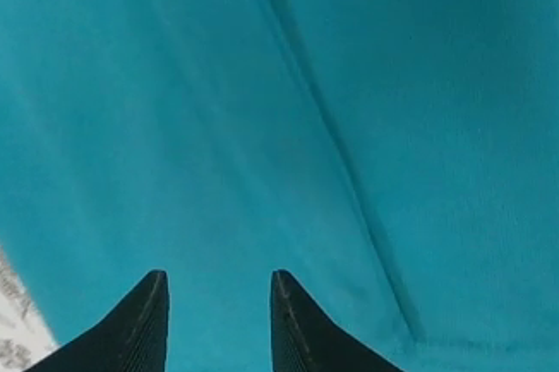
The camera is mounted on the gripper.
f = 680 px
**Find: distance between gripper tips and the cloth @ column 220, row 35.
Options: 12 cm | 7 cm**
7 cm

